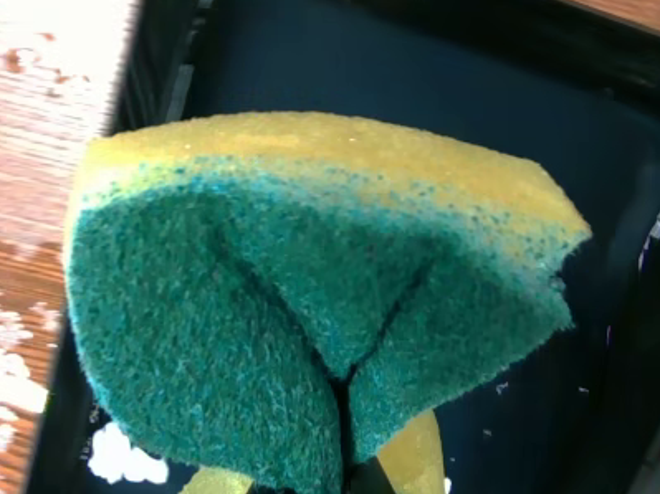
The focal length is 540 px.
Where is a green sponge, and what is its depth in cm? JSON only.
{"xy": [311, 251], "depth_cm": 6.9}
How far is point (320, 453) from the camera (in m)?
0.08
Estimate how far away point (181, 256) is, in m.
0.07
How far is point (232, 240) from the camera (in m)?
0.07
